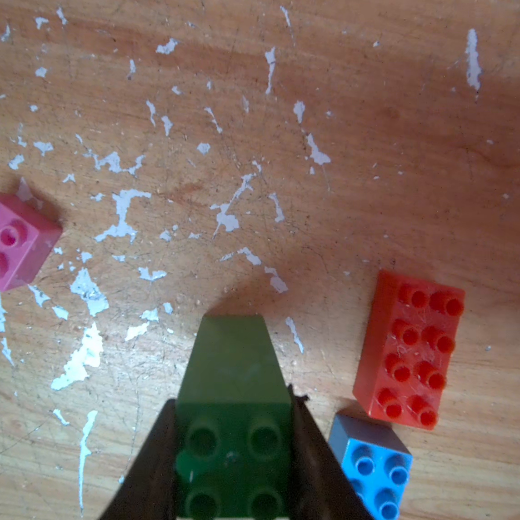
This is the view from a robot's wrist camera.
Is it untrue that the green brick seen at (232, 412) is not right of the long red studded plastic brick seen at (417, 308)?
No.
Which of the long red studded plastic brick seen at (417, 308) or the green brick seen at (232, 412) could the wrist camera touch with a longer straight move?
The long red studded plastic brick.
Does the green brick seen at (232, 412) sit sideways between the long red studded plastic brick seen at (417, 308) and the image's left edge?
Yes.
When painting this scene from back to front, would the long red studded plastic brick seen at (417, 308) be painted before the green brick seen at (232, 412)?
Yes.
